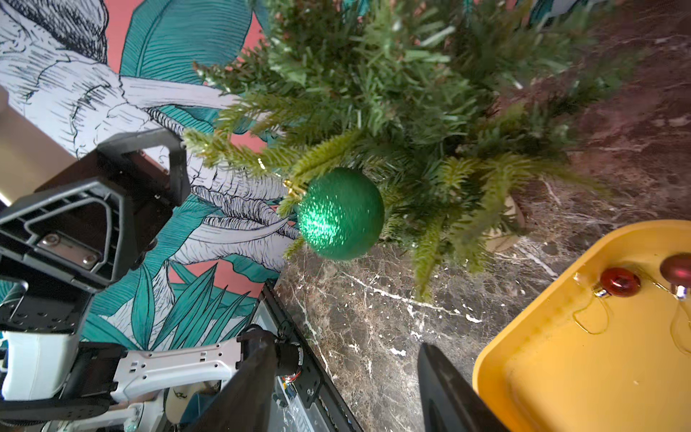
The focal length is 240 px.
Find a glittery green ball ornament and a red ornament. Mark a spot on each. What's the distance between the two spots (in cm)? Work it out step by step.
Glittery green ball ornament: pixel (342, 206), depth ≈ 13.2 cm
Red ornament: pixel (620, 282), depth ≈ 24.2 cm
Difference across the image ≈ 28.6 cm
Depth difference = 24.2 - 13.2 = 11.0 cm
Total distance = sqrt(difference across the image^2 + depth difference^2) = sqrt(28.6^2 + 11.0^2) = 30.6 cm
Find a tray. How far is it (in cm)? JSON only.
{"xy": [560, 378], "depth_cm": 26.4}
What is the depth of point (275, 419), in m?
0.57
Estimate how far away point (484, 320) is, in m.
0.34
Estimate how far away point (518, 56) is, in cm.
14.1
